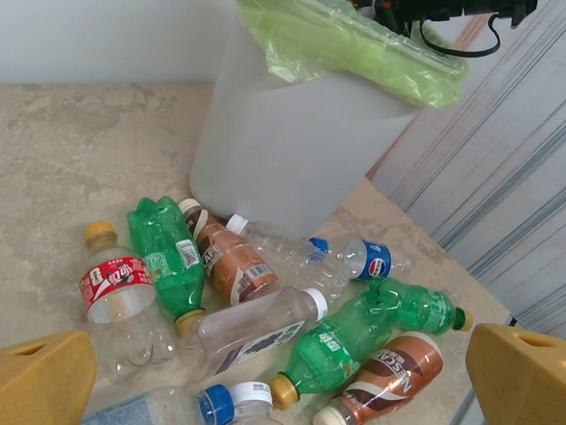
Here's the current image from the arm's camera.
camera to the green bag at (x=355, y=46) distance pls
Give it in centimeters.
about 31.3 cm
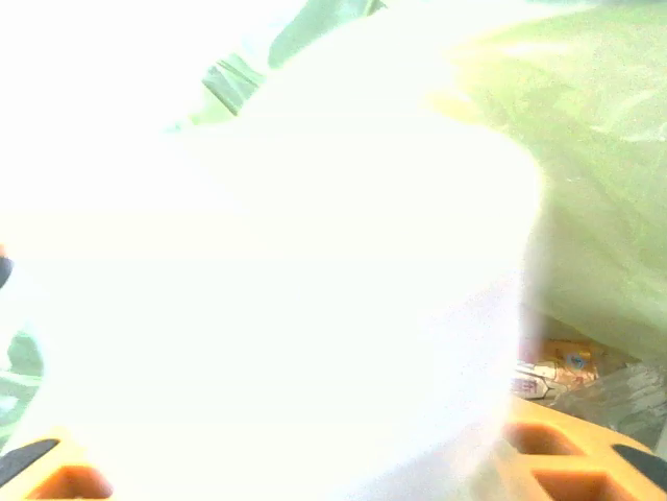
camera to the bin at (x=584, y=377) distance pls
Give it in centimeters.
about 24.9 cm
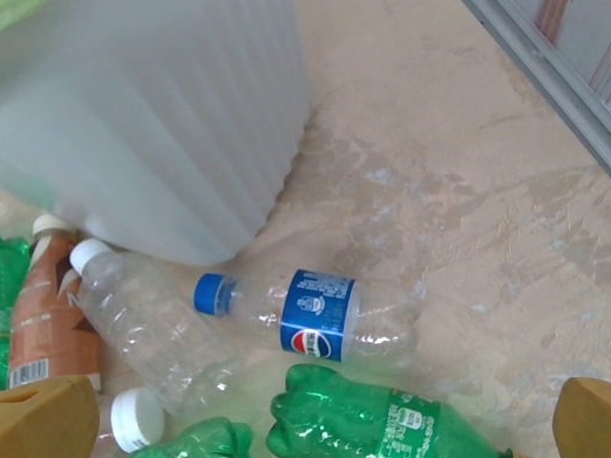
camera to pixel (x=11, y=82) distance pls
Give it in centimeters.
about 14.5 cm
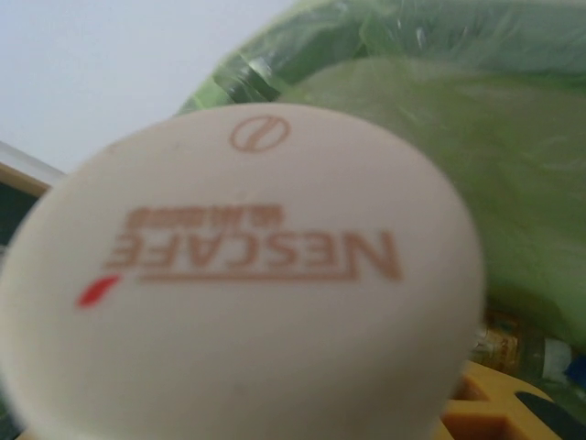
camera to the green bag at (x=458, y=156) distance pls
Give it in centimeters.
about 14.8 cm
